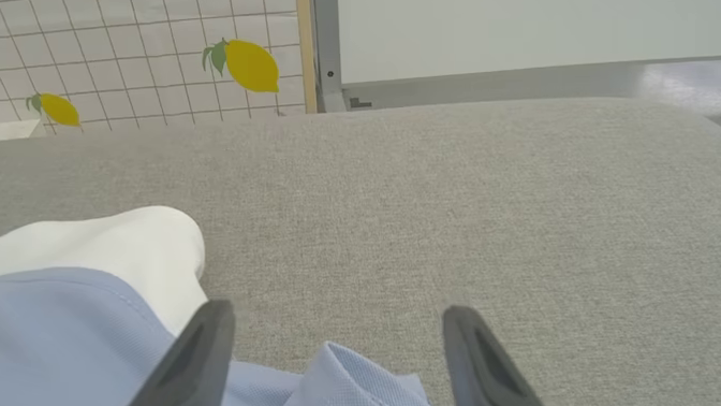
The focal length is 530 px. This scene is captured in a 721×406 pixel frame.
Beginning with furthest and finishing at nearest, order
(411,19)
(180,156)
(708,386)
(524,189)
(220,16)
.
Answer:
(411,19) → (220,16) → (180,156) → (524,189) → (708,386)

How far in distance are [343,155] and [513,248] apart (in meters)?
0.135

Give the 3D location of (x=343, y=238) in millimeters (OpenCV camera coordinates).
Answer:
(-9, 20, 285)

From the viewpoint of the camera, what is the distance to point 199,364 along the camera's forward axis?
0.084 metres

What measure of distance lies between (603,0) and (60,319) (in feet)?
3.808

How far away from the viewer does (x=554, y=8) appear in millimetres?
1093

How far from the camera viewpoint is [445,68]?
1137 millimetres

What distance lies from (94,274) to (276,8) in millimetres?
709

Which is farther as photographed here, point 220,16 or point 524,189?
point 220,16

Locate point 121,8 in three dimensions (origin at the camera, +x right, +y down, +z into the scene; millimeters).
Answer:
(-357, -291, 801)

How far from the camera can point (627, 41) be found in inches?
45.43

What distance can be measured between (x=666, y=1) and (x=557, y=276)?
107.1cm

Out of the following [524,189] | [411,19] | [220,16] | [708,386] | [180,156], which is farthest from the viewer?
[411,19]

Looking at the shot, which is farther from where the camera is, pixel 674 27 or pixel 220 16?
pixel 674 27

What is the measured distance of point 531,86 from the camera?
118.8cm

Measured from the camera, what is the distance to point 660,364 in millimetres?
229

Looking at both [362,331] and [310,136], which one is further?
[310,136]

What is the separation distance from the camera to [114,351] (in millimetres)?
180

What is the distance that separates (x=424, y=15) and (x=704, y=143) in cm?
75.1

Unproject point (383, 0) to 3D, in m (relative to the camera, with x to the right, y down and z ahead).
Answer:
(0.042, -0.371, 1.038)

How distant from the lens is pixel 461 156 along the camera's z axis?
0.362 metres

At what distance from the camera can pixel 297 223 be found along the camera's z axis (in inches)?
11.64

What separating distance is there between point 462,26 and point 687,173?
2.628 ft
